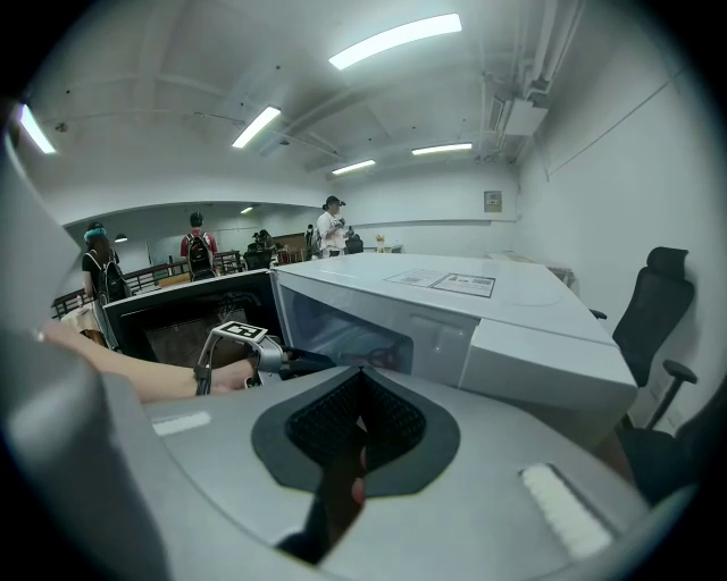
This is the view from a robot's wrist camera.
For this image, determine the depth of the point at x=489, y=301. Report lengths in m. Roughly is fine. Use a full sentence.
In camera coordinates, the point at x=489, y=301 has a depth of 0.1 m.
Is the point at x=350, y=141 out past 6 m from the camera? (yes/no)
No
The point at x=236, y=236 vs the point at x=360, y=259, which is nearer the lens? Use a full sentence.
The point at x=236, y=236 and the point at x=360, y=259 differ in depth, and the closer of them is the point at x=360, y=259.
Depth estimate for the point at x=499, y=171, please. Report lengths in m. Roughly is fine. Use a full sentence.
In this image, the depth of the point at x=499, y=171 is roughly 3.1 m.
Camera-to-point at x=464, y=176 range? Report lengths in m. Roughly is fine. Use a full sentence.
From where the picture was taken, the point at x=464, y=176 is about 3.5 m away.
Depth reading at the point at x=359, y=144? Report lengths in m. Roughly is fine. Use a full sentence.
The point at x=359, y=144 sits 3.5 m from the camera.
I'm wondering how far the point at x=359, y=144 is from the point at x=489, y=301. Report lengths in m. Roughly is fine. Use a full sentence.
The estimated distance from the point at x=359, y=144 to the point at x=489, y=301 is 4.9 m.
